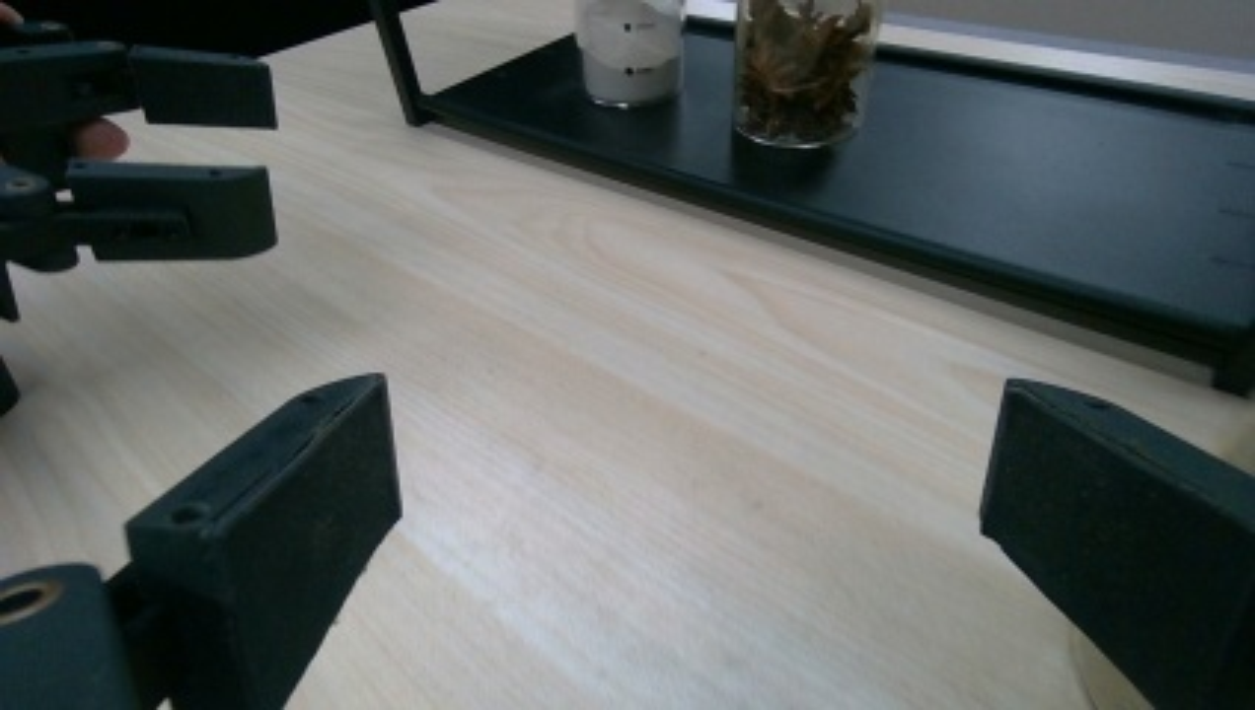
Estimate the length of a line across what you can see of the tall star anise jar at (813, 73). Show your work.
Real size ≈ 6.0 cm
Opposite edges: (735, 73), (868, 73)
Size in the image = 868 - 735 = 133 px
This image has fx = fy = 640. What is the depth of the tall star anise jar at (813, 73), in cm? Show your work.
Depth = focal length · real size / size in the image = 640 · 6.0 / 133 = 28.9 cm
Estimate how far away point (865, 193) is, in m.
0.275
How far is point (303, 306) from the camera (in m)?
0.249
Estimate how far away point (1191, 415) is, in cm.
18.8
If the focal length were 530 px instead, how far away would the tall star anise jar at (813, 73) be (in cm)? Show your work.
Depth = focal length · real size / size in the image = 530 · 6.0 / 133 = 23.9 cm
